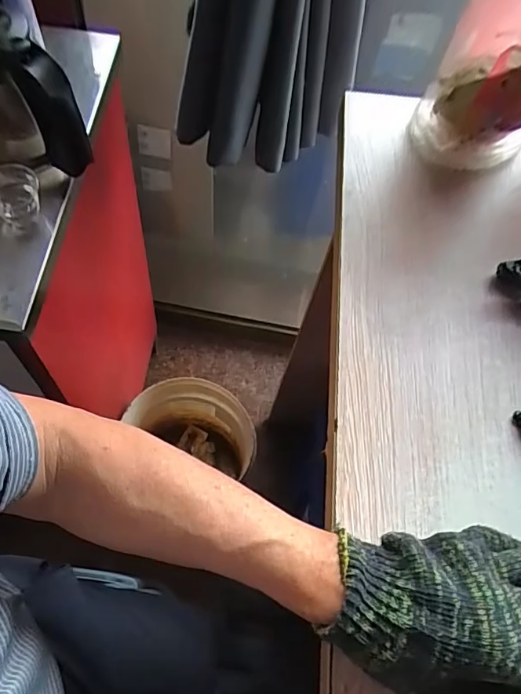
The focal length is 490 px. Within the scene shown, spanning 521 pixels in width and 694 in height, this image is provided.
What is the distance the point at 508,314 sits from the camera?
1.516 feet

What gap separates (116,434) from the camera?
1.049ft

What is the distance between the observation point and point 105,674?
38.7 centimetres

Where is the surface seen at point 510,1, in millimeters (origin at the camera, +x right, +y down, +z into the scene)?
(196, -264, 491)

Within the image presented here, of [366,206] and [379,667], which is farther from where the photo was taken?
[366,206]

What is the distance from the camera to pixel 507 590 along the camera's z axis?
28.3cm

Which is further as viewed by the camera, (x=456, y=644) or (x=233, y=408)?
(x=233, y=408)

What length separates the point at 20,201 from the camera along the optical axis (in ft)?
1.60

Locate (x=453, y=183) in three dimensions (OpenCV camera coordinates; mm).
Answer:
(181, -144, 537)

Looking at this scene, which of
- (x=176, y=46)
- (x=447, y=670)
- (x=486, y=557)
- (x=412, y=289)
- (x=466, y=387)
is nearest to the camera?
(x=447, y=670)

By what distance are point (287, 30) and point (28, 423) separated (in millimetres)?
573

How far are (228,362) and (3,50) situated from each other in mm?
901

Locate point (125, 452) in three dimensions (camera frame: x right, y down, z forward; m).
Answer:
(-0.091, 0.073, 0.311)

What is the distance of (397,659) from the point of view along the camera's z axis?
25.4 cm

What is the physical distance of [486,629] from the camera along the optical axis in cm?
25.7

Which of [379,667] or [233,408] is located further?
[233,408]

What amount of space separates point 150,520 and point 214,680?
0.25 m

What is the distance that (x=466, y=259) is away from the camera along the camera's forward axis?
499mm

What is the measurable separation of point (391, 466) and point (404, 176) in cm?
30.1

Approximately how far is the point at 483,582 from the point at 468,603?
19 millimetres

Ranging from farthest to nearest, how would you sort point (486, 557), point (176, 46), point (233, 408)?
point (233, 408), point (176, 46), point (486, 557)

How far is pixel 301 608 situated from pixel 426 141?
0.46 m

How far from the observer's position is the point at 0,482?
0.27m
